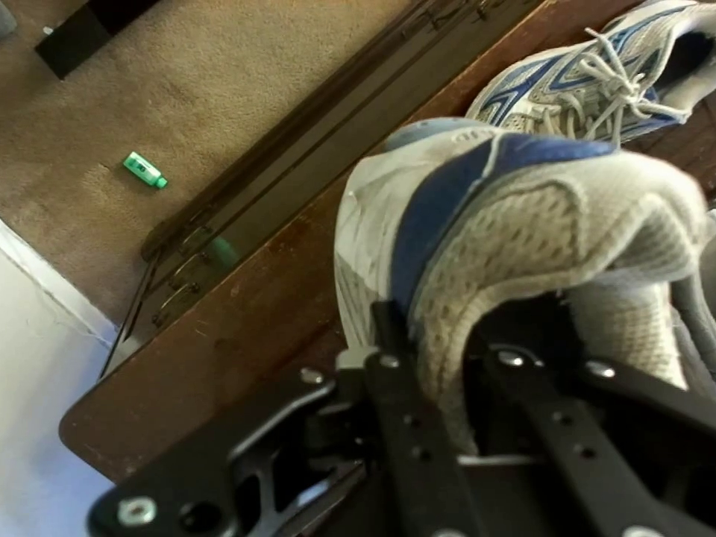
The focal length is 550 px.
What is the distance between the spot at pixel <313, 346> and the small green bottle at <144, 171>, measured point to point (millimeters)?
806 mm
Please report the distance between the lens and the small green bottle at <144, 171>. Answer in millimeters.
1203 mm
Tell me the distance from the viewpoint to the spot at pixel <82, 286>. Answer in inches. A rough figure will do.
50 in
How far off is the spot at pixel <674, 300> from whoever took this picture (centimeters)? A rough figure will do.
45 cm
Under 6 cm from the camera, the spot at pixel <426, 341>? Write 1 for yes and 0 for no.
0
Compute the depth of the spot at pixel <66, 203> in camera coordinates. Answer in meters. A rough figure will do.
1.21 m
